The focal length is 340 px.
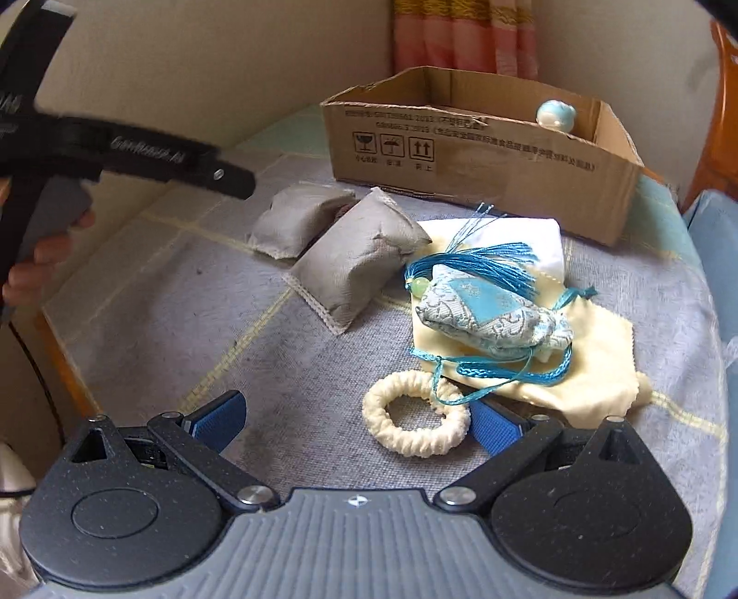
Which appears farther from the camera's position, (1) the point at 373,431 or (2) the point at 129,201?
(2) the point at 129,201

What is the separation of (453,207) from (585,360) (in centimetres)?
16.0

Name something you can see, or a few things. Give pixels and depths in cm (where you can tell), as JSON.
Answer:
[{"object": "box", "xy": [479, 157], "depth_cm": 22.0}, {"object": "blue brocade pouch", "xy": [493, 318], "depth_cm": 14.2}, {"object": "white folded cloth", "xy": [526, 235], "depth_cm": 18.5}, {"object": "plush ball", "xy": [556, 114], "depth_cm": 30.3}, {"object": "pale yellow cloth", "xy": [599, 373], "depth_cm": 14.2}, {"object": "cream braided ring", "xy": [415, 424]}]

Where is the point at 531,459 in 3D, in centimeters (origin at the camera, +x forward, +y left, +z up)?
(6.8, -4.0, -3.3)

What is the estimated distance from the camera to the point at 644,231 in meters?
0.226

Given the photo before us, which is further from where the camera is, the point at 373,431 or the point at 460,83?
the point at 460,83

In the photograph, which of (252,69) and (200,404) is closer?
(200,404)

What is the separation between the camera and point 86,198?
0.134 meters

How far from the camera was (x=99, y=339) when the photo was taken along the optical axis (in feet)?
0.678

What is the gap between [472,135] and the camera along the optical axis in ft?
0.690

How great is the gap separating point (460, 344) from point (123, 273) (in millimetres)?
283

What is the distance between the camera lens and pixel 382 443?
138mm

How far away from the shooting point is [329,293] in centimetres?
19.6

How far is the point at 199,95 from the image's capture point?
0.344 m

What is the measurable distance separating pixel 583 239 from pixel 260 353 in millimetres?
250

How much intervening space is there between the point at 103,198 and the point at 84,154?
0.900 feet

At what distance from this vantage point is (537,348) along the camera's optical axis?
14.5 cm

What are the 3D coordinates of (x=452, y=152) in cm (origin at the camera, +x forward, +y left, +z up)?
(22.8, -7.0, 12.3)
